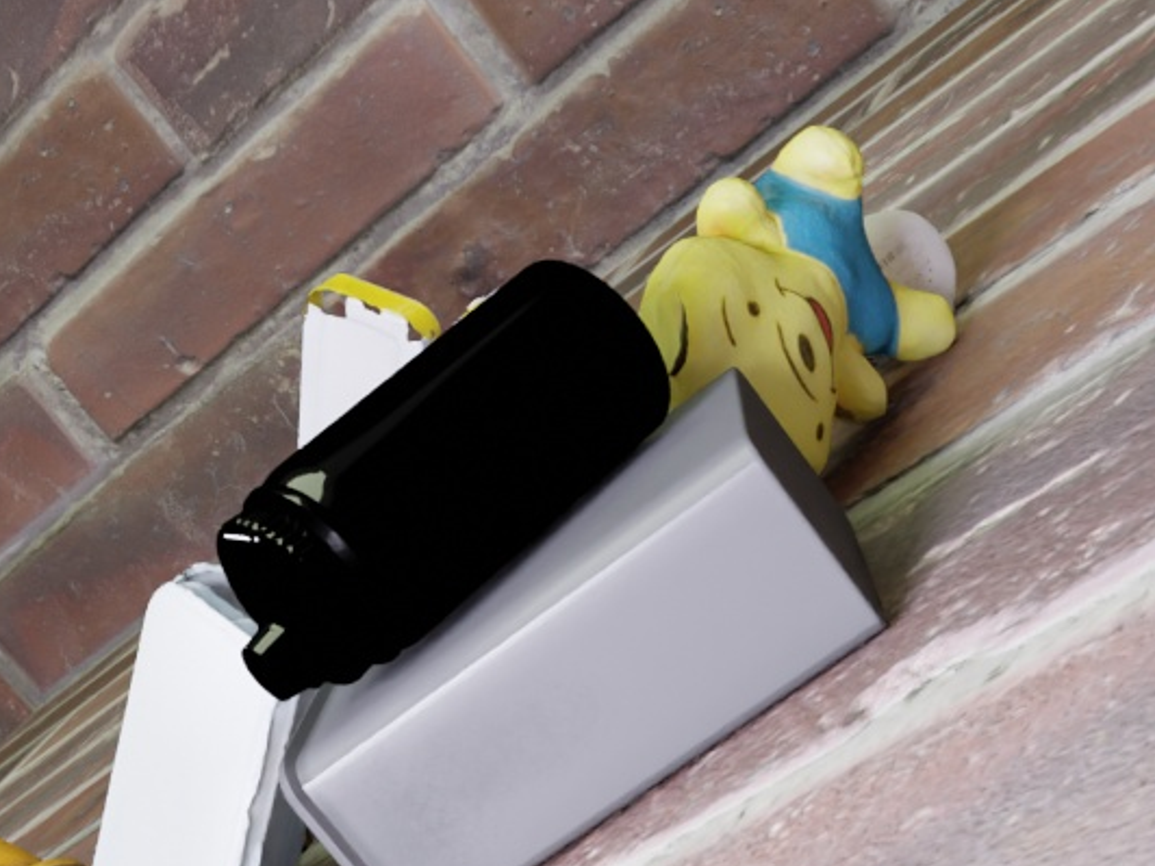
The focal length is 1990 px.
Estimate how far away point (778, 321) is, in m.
0.92
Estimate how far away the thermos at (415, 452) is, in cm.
78.1
